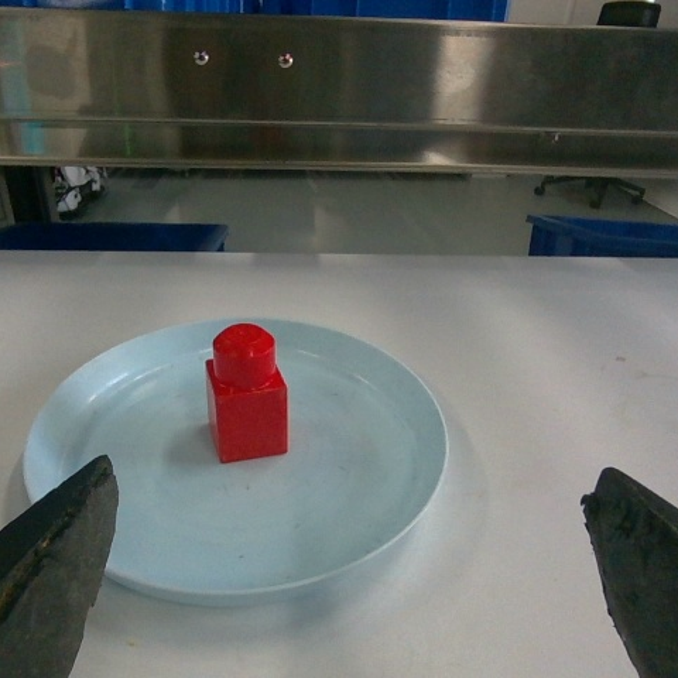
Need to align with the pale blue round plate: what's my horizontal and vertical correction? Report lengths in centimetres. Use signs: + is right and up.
(2.3, -10.7)
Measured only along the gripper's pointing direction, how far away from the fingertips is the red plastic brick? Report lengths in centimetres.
12.3
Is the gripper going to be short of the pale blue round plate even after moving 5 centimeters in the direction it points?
Yes.
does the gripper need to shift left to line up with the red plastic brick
Yes.
